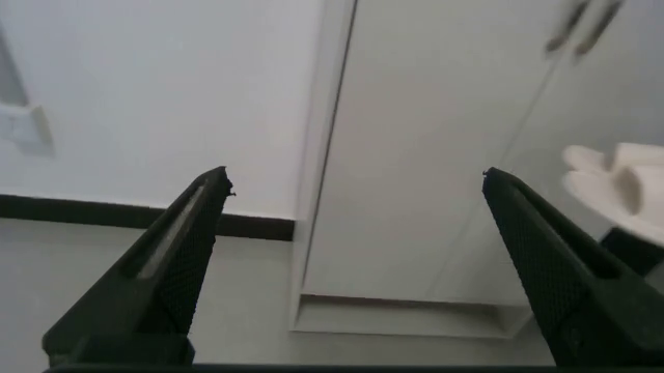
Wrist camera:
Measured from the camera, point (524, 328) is 66 cm away.
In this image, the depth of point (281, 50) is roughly 52 cm.
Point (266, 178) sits 65 cm from the camera.
